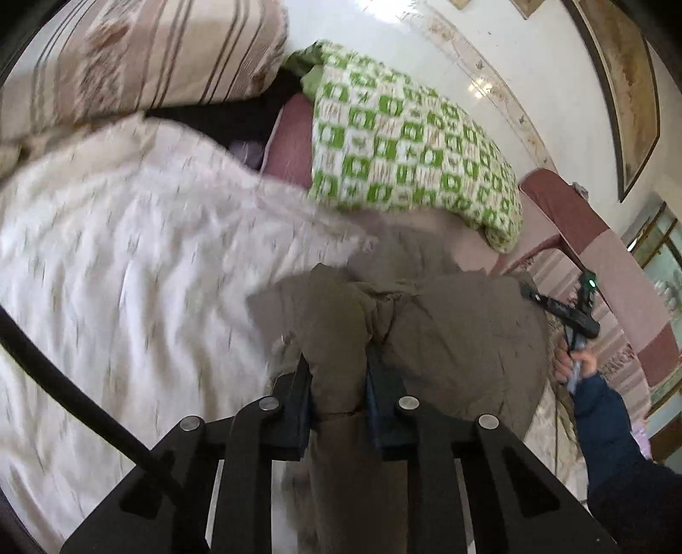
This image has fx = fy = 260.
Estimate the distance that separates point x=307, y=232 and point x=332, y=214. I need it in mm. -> 67 millimeters
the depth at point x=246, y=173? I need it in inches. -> 13.9 inches
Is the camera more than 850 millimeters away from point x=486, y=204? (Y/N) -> N
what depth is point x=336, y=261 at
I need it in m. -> 0.393 meters
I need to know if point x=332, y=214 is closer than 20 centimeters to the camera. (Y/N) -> N
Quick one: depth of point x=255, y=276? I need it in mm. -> 301 millimeters
